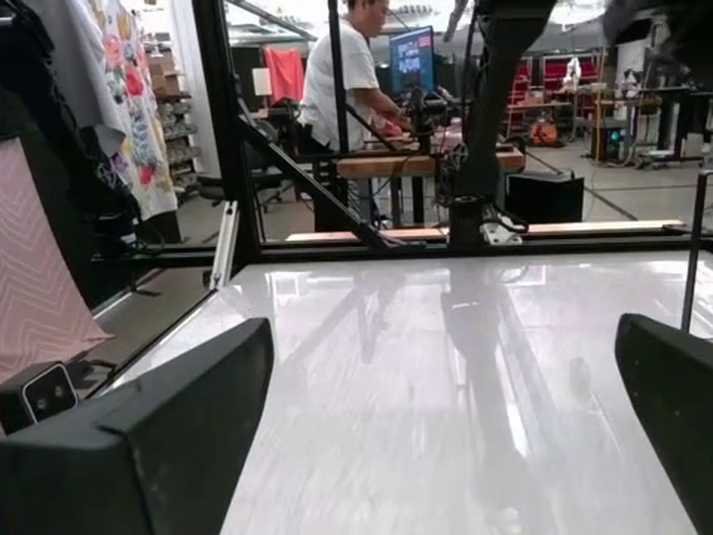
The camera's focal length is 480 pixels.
Give the depth of the surface at (285, 459) relative to the camera.
=> 15 inches.
How far into the scene is the surface at (366, 109), counting from the camera?
=> 76 inches.
Find the real distance, not the image one, between the surface at (596, 167) and the surface at (366, 109).
=> 123 inches.
How far is the surface at (517, 344) from where the picture was taken?
=> 20 inches.
is the surface at (709, 274) more distant from the lens than the surface at (348, 144)
=> Nope.
how far away is the surface at (596, 167) from the camera in this shot
=> 165 inches.
For this image, determine the depth of the surface at (103, 254).
=> 38 inches.
